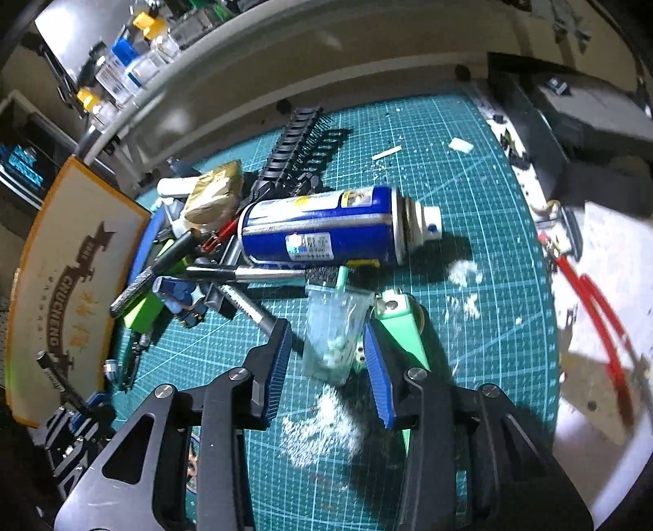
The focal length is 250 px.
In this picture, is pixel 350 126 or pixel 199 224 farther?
pixel 350 126

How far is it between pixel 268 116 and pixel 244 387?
12.42 inches

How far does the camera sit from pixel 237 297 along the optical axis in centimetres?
15.4

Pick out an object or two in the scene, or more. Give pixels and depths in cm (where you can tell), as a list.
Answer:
- small clear plastic cup (333, 335)
- green block (143, 313): 18.5 cm
- blue spray can (323, 229): 12.5 cm

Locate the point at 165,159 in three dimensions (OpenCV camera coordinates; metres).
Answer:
(-0.285, -0.186, 0.356)

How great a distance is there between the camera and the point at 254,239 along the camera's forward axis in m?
0.140

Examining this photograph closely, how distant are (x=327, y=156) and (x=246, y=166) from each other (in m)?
0.097

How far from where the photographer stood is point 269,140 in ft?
0.835

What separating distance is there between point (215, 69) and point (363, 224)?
0.314 m

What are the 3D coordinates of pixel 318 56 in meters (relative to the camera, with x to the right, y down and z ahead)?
(-0.007, -0.242, 0.222)

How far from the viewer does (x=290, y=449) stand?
120 mm

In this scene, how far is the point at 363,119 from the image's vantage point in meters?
0.212

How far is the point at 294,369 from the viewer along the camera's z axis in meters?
0.142

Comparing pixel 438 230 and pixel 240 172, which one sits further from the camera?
pixel 240 172

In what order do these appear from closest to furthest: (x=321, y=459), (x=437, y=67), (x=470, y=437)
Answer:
1. (x=470, y=437)
2. (x=321, y=459)
3. (x=437, y=67)

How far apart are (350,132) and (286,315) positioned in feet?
0.557

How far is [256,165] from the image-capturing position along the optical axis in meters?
0.241

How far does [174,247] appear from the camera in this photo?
0.170 metres
